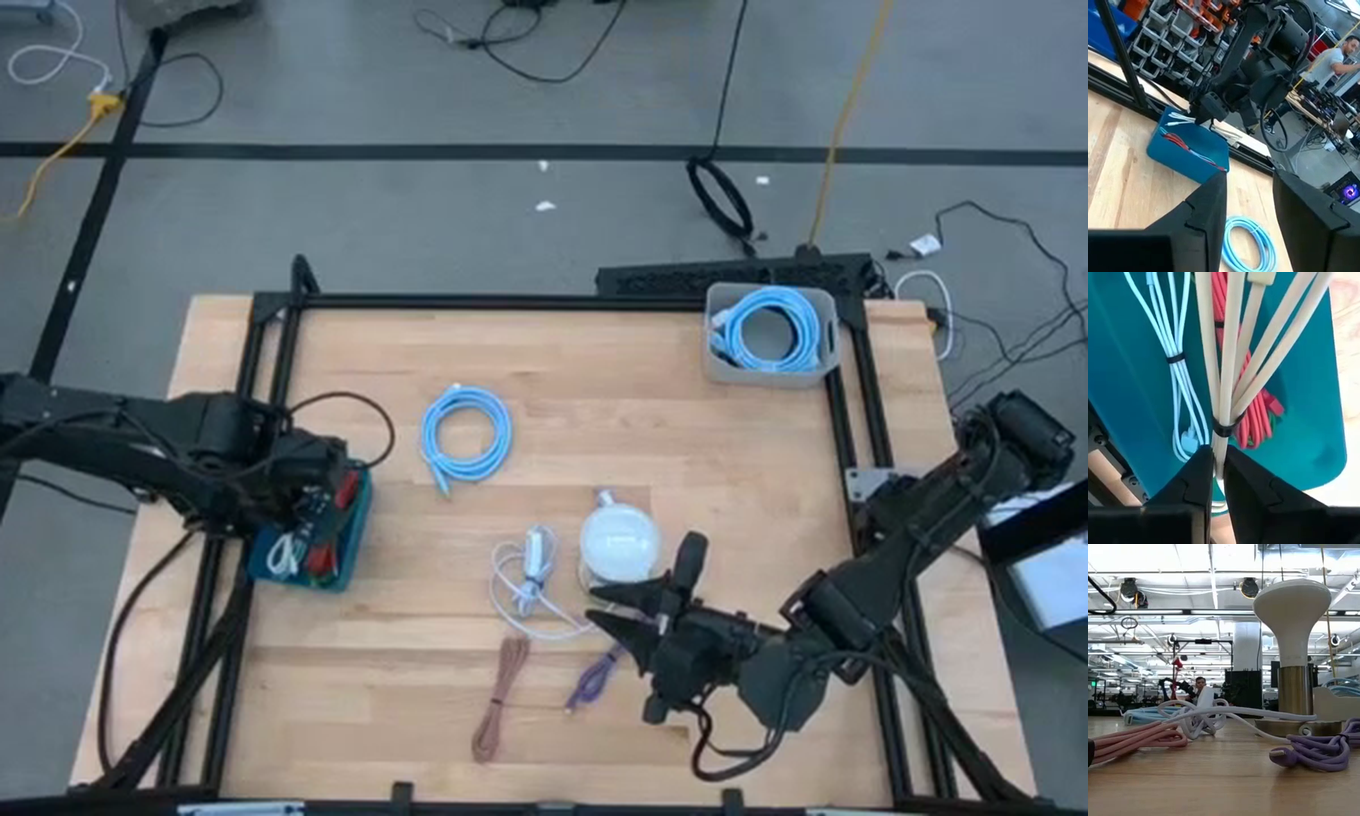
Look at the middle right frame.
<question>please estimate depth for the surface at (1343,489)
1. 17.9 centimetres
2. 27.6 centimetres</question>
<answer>2</answer>
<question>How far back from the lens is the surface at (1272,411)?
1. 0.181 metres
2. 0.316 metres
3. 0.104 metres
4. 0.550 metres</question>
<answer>1</answer>
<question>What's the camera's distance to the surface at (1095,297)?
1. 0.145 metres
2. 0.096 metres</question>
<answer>1</answer>
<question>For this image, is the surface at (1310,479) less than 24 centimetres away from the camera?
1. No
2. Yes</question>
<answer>2</answer>
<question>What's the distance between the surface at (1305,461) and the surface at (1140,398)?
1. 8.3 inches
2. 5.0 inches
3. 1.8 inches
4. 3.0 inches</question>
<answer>2</answer>
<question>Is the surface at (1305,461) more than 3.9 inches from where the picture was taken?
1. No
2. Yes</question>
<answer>2</answer>
